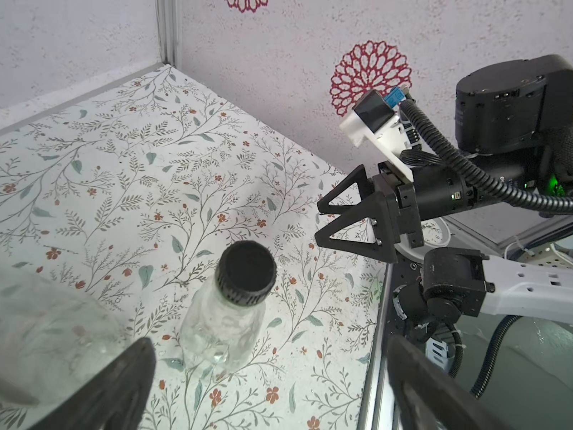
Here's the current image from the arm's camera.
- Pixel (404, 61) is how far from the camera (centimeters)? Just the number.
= 49.1
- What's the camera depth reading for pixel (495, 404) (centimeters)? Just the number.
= 40.7
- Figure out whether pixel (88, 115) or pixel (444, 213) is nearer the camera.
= pixel (444, 213)
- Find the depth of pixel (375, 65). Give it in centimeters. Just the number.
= 51.2
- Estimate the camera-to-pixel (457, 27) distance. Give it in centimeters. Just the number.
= 43.5
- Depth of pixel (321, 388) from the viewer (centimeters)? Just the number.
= 33.7
